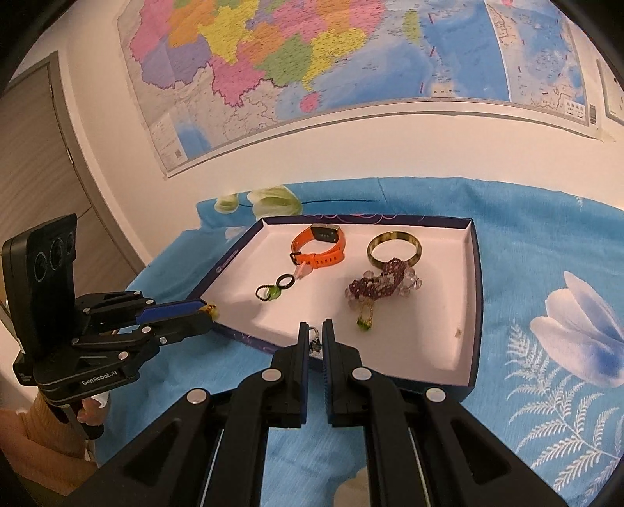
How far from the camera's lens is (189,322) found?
0.493 feet

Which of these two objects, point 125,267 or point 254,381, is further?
point 125,267

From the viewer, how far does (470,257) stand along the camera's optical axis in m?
0.21

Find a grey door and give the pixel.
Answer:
(35, 163)

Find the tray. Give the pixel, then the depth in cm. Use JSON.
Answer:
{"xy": [474, 312], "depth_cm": 15.8}

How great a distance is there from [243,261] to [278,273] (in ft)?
0.23

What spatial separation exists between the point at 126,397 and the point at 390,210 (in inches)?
17.18

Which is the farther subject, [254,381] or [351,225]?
[351,225]

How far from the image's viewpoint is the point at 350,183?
0.34 metres

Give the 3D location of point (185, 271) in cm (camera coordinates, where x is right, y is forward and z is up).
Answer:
(-22.4, 37.5, -0.3)

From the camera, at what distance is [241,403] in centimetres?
6.3

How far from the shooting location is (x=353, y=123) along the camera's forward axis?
0.938 ft

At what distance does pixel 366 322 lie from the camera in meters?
0.20

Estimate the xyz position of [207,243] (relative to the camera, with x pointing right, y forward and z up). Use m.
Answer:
(-0.205, 0.430, 0.052)

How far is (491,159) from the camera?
0.727 ft

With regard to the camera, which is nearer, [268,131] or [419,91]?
[419,91]

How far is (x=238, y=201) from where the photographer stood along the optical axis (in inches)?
18.52

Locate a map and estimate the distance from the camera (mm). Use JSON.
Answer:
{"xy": [312, 78], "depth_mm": 256}

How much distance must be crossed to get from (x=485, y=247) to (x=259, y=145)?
0.39m

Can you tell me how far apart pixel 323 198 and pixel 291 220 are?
2.79 inches
